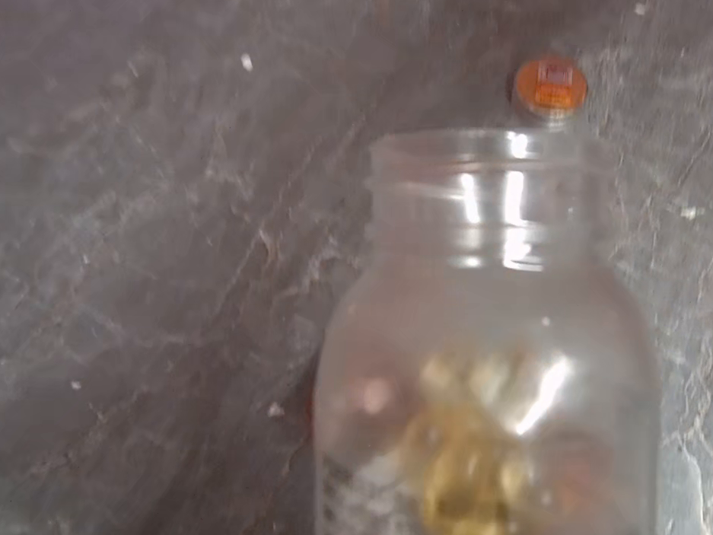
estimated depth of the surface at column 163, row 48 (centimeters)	32.0
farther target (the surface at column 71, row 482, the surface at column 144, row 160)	surface at column 144, row 160
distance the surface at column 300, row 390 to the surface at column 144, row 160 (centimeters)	13.9
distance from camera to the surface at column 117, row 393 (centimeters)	23.6
